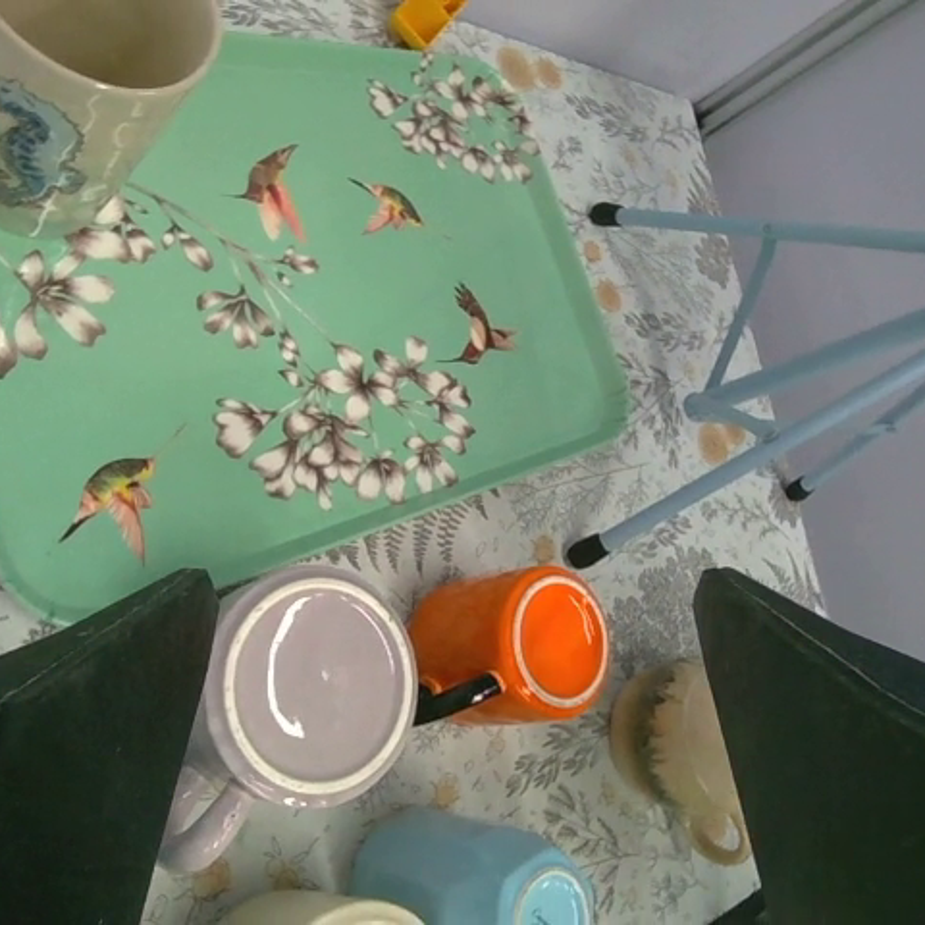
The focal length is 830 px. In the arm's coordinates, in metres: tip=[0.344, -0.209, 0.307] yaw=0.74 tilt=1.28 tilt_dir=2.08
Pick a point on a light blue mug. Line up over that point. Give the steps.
Light blue mug: pixel (448, 866)
Going straight down, the gripper lands at: (62, 680)
Offset right in the image ≈ 0.163 m
Offset up in the image ≈ -0.080 m
Image right, in the arm's axes = (cos(yaw), sin(yaw)) = (cos(0.74), sin(0.74)) = (0.738, 0.674)
Image up, in the arm's axes = (-sin(yaw), cos(yaw)) = (-0.674, 0.738)
Move = offset right · image right + offset up · image up = 0.163 · (0.738, 0.674) + (-0.080) · (-0.674, 0.738) = (0.174, 0.051) m
Target = tip + move = (0.344, -0.209) + (0.174, 0.051) = (0.518, -0.158) m
Distance to move = √(0.174² + 0.051²) = 0.181 m
Lined up before the move (within 0.02 m)? 0.181 ≥ 0.02, so no
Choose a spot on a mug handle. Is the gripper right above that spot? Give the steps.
Mug handle: pixel (199, 839)
Going straight down, the gripper lands at: (62, 680)
Offset right in the image ≈ 0.045 m
Offset up in the image ≈ -0.063 m
Image right, in the arm's axes = (cos(yaw), sin(yaw)) = (cos(0.74), sin(0.74)) = (0.738, 0.674)
Image up, in the arm's axes = (-sin(yaw), cos(yaw)) = (-0.674, 0.738)
Move = offset right · image right + offset up · image up = 0.045 · (0.738, 0.674) + (-0.063) · (-0.674, 0.738) = (0.076, -0.016) m
Target = tip + move = (0.344, -0.209) + (0.076, -0.016) = (0.420, -0.225) m
Distance to move = √(0.076² + (-0.016)²) = 0.078 m
Lined up (within 0.02 m)? 0.078 ≥ 0.02, so no
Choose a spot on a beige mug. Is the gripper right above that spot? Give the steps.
Beige mug: pixel (669, 756)
Going straight down, the gripper lands at: (62, 680)
Offset right in the image ≈ 0.343 m
Offset up in the image ≈ -0.031 m
Image right, in the arm's axes = (cos(yaw), sin(yaw)) = (cos(0.74), sin(0.74)) = (0.738, 0.674)
Image up, in the arm's axes = (-sin(yaw), cos(yaw)) = (-0.674, 0.738)
Move = offset right · image right + offset up · image up = 0.343 · (0.738, 0.674) + (-0.031) · (-0.674, 0.738) = (0.274, 0.208) m
Target = tip + move = (0.344, -0.209) + (0.274, 0.208) = (0.618, -0.001) m
Distance to move = √(0.274² + 0.208²) = 0.344 m
Lined up (within 0.02 m)? 0.344 ≥ 0.02, so no
